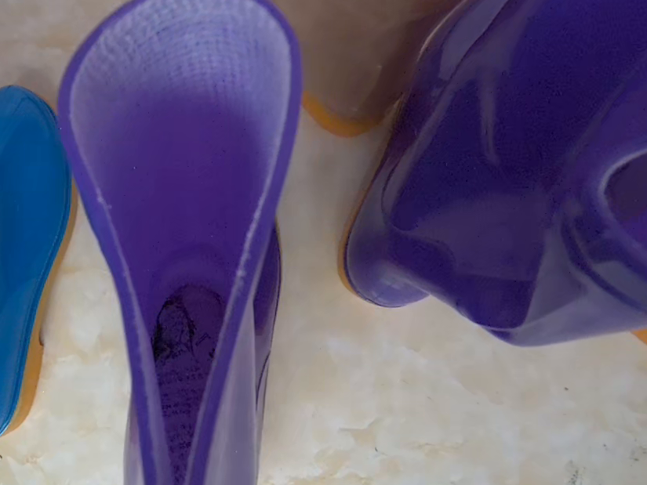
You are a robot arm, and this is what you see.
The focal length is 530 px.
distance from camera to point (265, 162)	10.7 cm
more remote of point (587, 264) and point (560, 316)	Point (560, 316)
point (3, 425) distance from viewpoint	30.3 cm
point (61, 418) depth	34.1 cm
